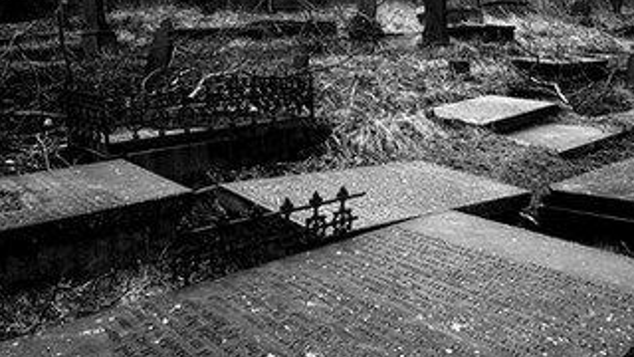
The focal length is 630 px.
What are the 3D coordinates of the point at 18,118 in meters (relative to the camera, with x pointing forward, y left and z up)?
(6.21, 2.86, 0.60)

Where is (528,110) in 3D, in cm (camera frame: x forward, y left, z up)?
(687, -233, 76)

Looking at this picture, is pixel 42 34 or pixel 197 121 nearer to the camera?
pixel 197 121

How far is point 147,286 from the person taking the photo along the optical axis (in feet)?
11.0

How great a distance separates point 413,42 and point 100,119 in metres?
8.19

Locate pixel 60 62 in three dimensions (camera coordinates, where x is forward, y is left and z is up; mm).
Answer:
(9041, 3620, 1658)

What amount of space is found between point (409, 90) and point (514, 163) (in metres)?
2.66

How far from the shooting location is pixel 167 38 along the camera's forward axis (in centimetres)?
731

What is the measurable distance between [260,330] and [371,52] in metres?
9.06

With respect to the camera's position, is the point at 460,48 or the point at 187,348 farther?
the point at 460,48

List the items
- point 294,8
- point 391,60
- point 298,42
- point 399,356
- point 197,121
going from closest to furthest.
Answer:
1. point 399,356
2. point 197,121
3. point 391,60
4. point 298,42
5. point 294,8

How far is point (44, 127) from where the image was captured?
593cm

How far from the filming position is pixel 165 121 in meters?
5.25

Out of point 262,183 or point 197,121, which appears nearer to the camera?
point 262,183

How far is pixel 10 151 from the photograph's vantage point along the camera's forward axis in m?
5.35

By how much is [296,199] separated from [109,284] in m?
1.06

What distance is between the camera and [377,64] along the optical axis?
30.0 feet

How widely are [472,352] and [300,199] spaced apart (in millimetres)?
1867

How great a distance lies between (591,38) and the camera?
13.7 metres

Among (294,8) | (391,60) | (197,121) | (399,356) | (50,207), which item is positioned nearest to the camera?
(399,356)

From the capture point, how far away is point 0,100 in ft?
22.6

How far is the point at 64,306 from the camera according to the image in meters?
3.20

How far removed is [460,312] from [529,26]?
13804 millimetres
